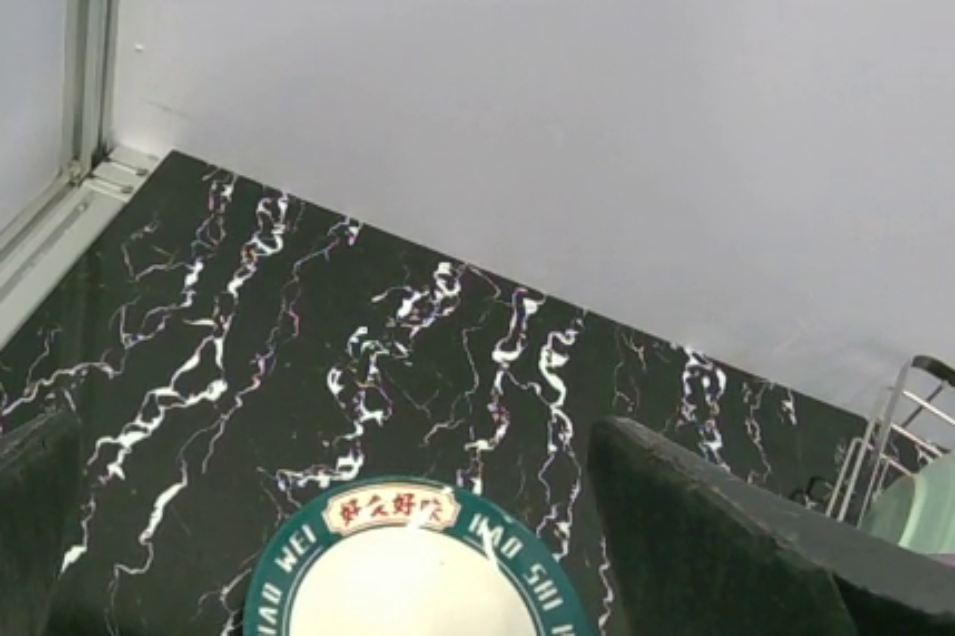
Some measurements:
Exercise: find the lateral displacement from the fingertips to the plate at pixel x=421, y=630.
Answer:
right by 4.2cm
How far forward until the jaws are level with the plate at pixel x=421, y=630?
Answer:
11.4cm
